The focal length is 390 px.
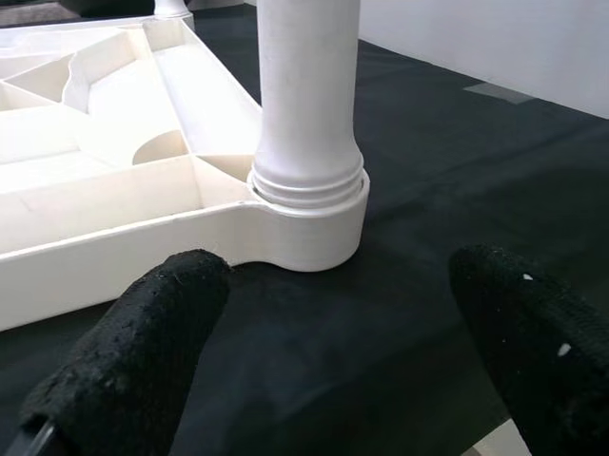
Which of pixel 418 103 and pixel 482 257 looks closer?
pixel 482 257

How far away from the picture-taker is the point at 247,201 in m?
0.171

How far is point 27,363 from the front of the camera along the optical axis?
0.150m

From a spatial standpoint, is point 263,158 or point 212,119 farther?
point 212,119

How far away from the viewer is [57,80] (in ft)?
1.145

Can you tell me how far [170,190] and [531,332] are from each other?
0.600 ft

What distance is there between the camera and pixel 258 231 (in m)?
0.181

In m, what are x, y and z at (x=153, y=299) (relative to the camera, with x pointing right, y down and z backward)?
(-0.028, 0.012, -0.069)

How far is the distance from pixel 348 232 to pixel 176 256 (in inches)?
3.99

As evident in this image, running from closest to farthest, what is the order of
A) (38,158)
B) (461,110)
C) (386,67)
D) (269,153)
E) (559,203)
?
(269,153) < (559,203) < (38,158) < (461,110) < (386,67)

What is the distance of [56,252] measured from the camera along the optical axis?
0.147 meters

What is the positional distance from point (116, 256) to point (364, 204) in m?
0.108

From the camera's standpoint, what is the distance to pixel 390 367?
5.97 inches

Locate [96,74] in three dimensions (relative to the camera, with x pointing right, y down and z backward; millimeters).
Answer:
(-217, -159, -395)

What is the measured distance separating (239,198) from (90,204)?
0.076 meters

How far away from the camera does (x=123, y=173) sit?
191 mm

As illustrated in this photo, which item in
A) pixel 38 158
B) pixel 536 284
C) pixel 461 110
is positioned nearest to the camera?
pixel 536 284

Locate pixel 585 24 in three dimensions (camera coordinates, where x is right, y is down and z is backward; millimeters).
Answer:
(248, -186, -353)

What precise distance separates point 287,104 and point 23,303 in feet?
0.432

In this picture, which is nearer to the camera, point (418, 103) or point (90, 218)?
point (90, 218)

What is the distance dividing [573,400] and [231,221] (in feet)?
0.454

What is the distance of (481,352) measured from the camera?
0.286 feet

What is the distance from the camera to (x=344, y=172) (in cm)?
16.2
